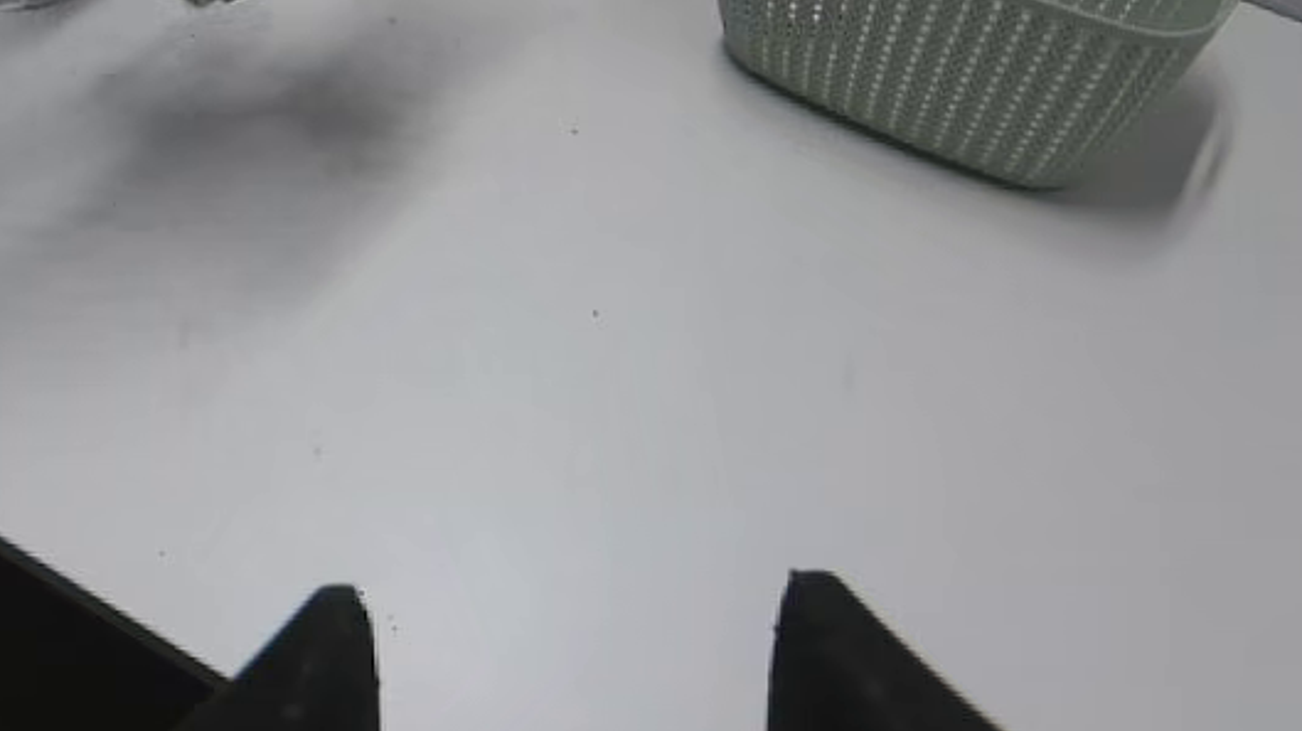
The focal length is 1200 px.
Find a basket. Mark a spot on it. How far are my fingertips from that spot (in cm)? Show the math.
Where the fingertips would meet: pixel (582, 676), depth: about 12.1 cm
Basket: pixel (983, 3), depth: about 44.1 cm
Forward = object depth - fingertip depth = 44.1 - 12.1 = 32.0 cm
Right of the fingertips: about 14.2 cm
Down from the fingertips: about -17.7 cm
Total distance = sqrt(forward^2 + right^2 + down^2) = sqrt(32.0^2 + 14.2^2 + (-17.7)^2) = 39.2 cm
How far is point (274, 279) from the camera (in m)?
0.443
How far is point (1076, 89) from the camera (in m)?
0.452
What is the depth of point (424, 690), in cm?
35.1
